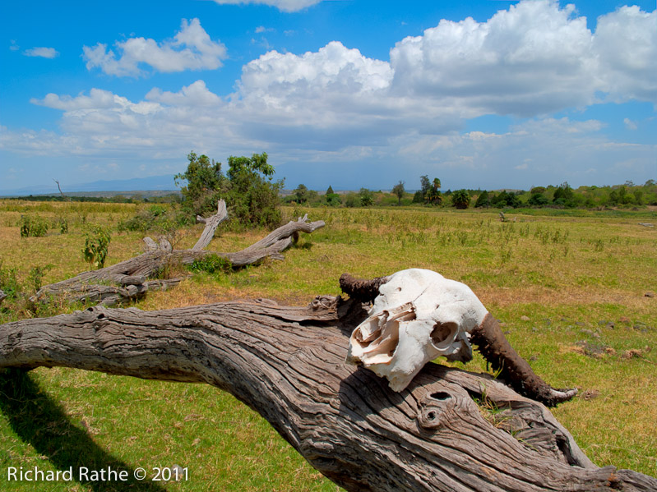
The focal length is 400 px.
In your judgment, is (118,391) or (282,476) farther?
(118,391)

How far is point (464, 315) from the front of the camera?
192 cm

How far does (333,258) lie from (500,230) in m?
12.0

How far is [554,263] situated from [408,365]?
13.6 metres

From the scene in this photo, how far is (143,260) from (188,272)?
1.21 metres

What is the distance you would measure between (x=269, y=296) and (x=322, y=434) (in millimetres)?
7080

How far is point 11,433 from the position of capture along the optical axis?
395cm

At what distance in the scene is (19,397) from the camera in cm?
442

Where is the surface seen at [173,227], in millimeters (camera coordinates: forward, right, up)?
(13908, -5388, 629)

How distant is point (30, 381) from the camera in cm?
476

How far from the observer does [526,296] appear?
9669mm

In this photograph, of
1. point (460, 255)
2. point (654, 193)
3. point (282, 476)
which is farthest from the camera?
point (654, 193)

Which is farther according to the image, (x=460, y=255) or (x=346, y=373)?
(x=460, y=255)

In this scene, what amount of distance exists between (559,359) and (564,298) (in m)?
3.86

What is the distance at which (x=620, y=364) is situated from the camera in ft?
20.4

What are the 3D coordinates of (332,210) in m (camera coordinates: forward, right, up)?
(29.69, 0.30, 2.63)

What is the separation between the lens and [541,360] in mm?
6195

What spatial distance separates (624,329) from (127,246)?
14.0 meters

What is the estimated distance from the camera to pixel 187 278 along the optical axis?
969 cm

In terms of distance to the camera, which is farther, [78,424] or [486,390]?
[78,424]

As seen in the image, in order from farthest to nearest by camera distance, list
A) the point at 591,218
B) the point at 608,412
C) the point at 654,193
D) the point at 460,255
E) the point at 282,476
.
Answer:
1. the point at 654,193
2. the point at 591,218
3. the point at 460,255
4. the point at 608,412
5. the point at 282,476

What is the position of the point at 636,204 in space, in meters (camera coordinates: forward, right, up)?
(44.29, 34.08, 4.64)

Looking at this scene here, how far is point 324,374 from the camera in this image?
7.02ft
